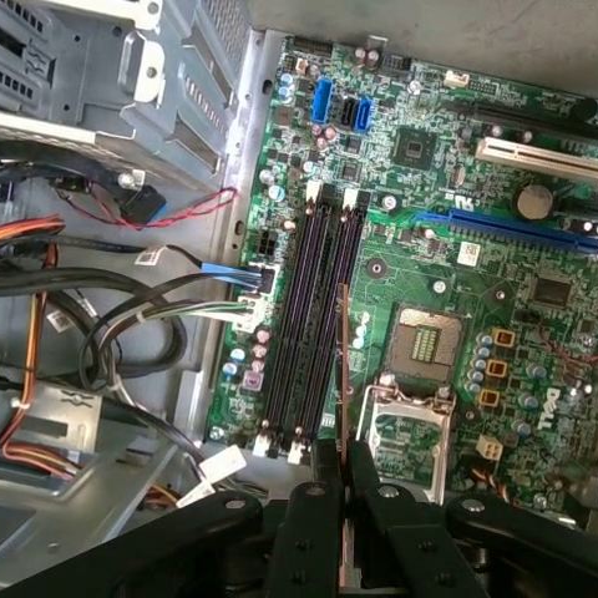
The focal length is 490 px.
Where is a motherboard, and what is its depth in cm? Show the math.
Position in the image: (486, 212)
Edge pixels: (419, 485), (513, 82)
Span in pixels = √((513 - 419)² + (485 - 82)²) = 414 px
True span ≈ 24.4 cm
Distance from the camera = focal length × true span / span in pixels = 490 × 24.4 / 414 = 28.9 cm
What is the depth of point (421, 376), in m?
0.294
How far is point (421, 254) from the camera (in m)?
0.289
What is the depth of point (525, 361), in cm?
29.5
